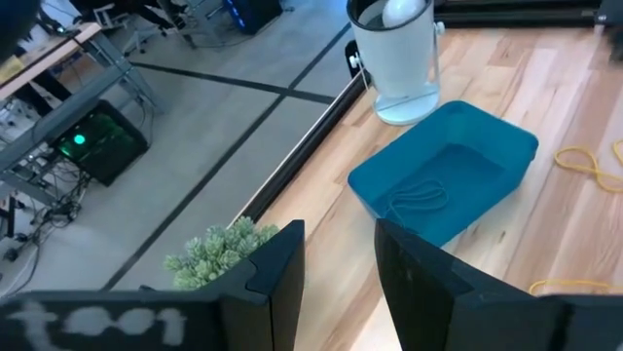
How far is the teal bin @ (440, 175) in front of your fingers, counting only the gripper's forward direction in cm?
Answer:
30 cm
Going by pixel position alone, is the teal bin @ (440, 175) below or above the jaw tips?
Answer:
Above
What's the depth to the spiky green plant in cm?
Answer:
31 cm
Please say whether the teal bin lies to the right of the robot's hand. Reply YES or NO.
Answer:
YES
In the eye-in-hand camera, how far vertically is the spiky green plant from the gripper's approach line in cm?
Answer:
Down 12 cm
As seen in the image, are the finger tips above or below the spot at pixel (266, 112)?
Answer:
Below
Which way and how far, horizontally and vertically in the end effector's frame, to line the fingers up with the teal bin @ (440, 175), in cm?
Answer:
Right 16 cm, then down 9 cm
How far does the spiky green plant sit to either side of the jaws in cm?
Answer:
Left 11 cm
